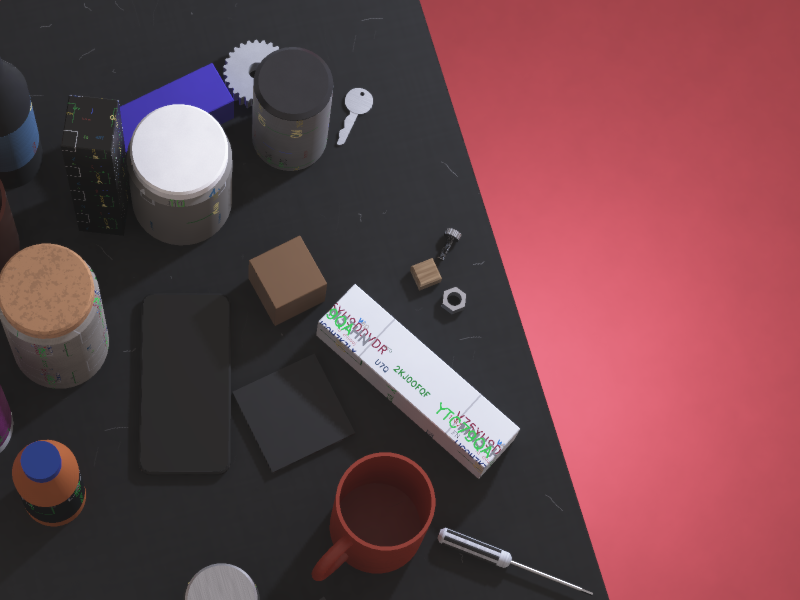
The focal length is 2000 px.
distance camera the nut near (453, 293)
[metres] 1.72
distance camera the cube near (287, 280)
[metres] 1.67
distance camera the mug near (378, 515)
[metres] 1.66
distance camera the bottle near (49, 482)
[metres] 1.54
